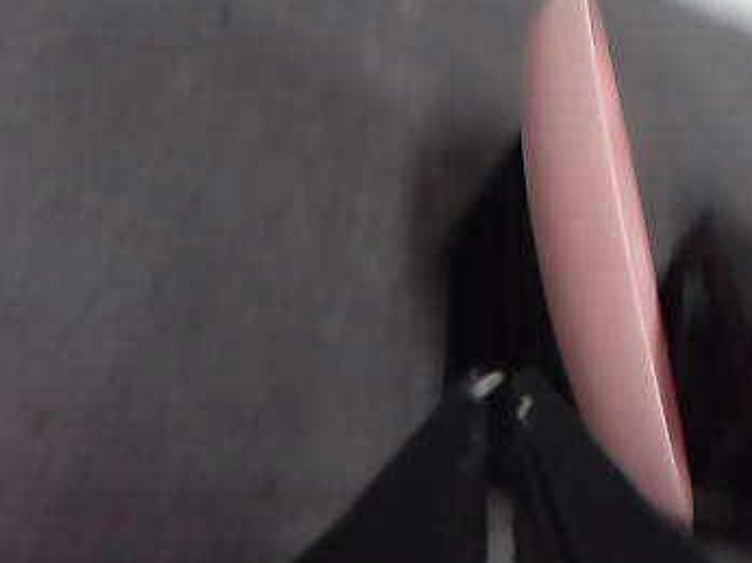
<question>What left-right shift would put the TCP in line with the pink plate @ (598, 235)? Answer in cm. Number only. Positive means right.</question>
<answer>2.5</answer>
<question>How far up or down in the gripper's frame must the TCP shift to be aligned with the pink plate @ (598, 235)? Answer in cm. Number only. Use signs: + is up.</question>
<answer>-3.7</answer>
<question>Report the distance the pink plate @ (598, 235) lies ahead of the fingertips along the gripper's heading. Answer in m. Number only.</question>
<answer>0.133</answer>
